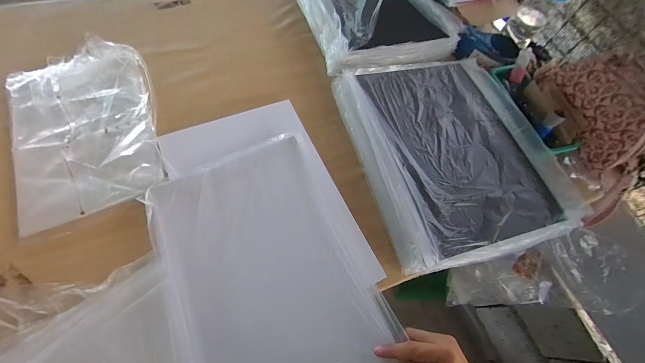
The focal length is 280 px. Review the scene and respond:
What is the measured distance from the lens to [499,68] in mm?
670

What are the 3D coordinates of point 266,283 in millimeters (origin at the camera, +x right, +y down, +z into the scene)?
(-79, 145, 402)

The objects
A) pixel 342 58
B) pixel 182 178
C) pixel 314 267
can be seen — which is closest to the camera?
pixel 314 267

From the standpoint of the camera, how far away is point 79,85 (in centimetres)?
55.1

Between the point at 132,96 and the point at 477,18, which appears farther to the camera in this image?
the point at 477,18

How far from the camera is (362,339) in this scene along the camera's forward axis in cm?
35.7

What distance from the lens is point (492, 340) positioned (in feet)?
3.953

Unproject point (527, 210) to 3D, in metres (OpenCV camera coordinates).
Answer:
(0.356, 0.050, 0.492)

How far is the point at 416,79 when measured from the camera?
59.5 centimetres

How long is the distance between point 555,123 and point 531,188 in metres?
0.172

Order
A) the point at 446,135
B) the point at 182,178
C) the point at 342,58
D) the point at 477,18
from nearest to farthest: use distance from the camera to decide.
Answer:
the point at 182,178 → the point at 446,135 → the point at 342,58 → the point at 477,18

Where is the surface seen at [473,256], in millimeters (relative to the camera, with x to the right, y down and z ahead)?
(236, 117, 444)

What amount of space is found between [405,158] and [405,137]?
5.0 centimetres

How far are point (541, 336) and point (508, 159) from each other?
33.85 inches

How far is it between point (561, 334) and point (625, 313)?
0.439 m

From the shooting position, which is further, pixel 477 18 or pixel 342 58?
pixel 477 18

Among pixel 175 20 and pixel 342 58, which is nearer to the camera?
pixel 342 58

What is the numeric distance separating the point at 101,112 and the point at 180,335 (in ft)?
1.399

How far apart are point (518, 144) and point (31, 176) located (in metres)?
0.850

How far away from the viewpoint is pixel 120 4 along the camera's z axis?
691mm

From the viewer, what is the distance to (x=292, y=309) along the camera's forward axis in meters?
0.386

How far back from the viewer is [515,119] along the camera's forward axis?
1.850 feet

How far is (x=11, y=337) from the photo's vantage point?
0.375m
